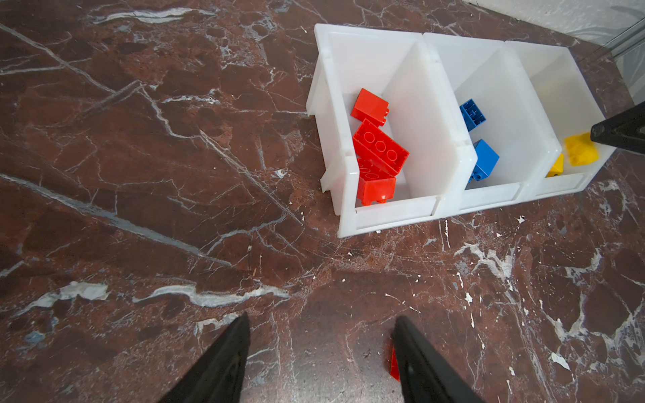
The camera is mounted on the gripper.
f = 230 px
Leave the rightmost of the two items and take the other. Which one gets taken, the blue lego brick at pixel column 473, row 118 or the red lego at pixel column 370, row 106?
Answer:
the red lego
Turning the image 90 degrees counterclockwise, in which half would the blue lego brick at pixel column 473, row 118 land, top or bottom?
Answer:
top
